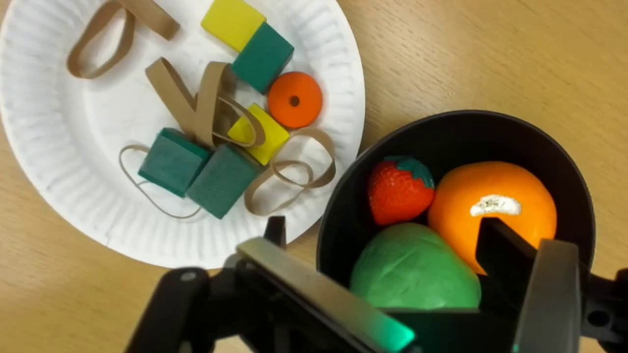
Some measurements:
Operator: How wide is the small red strawberry, for grasping purposes?
Robot: 4.2 cm.
Operator: How far does the bowl lie from the point of view of this shot?
Robot: 21.0 cm.
Operator: How much distance separates the camera from the green apple?
Robot: 19.8 cm.
